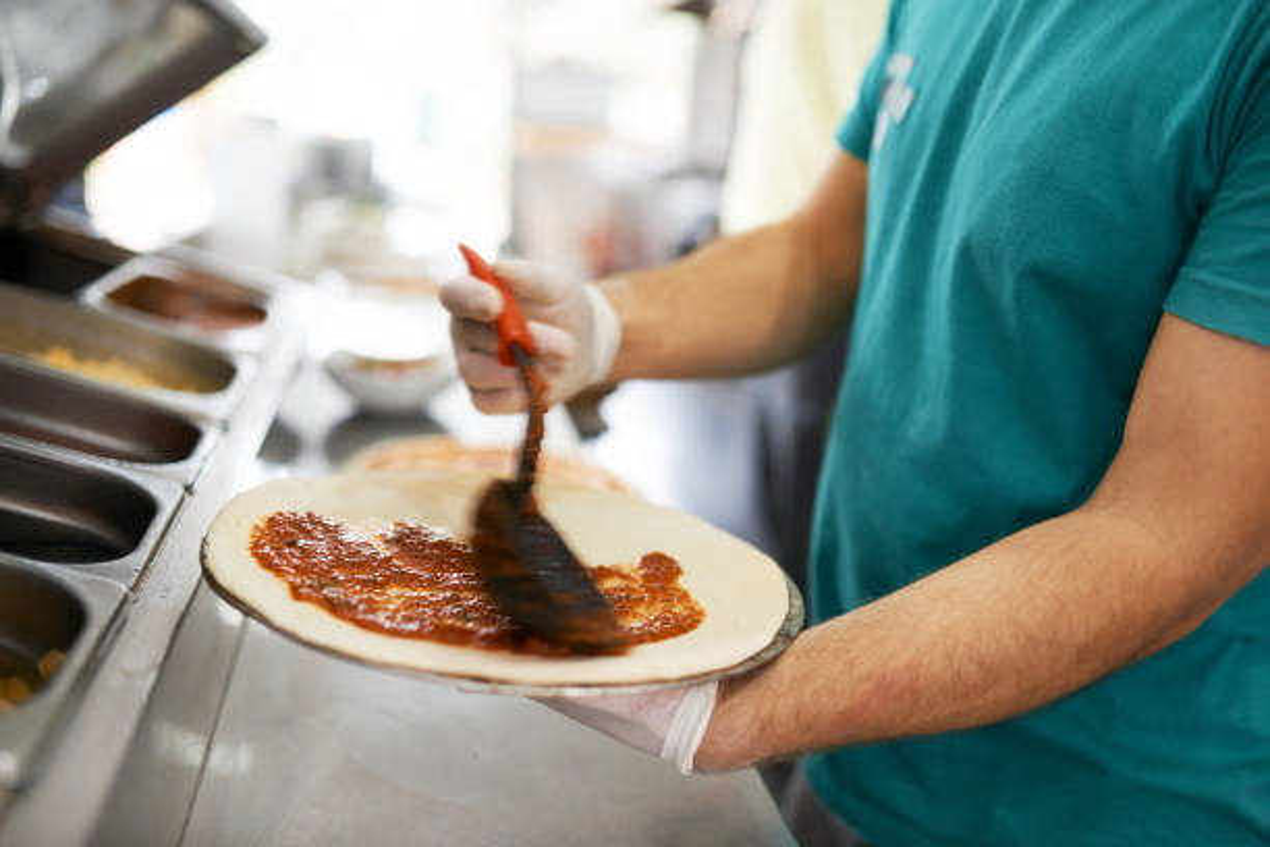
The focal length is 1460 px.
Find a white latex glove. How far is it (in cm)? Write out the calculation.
Position in the image: (550, 324)
Opposite edges: (451, 331), (619, 337)
Apparent size = sqrt((619 - 451)^2 + (337 - 331)^2) = 168 px
Physical size: about 10.4 cm
Distance from the camera = focal length * physical size / apparent size = 1460 * 10.4 / 168 = 90.4 cm
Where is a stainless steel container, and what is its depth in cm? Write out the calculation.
Position in the image: (187, 293)
Opposite edges: (88, 285), (277, 310)
Apparent size = sqrt((277 - 88)^2 + (310 - 285)^2) = 191 px
Physical size: about 16.3 cm
Distance from the camera = focal length * physical size / apparent size = 1460 * 16.3 / 191 = 124.6 cm
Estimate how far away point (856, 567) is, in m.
0.962
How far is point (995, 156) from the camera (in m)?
0.836
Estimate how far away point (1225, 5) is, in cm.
76.0
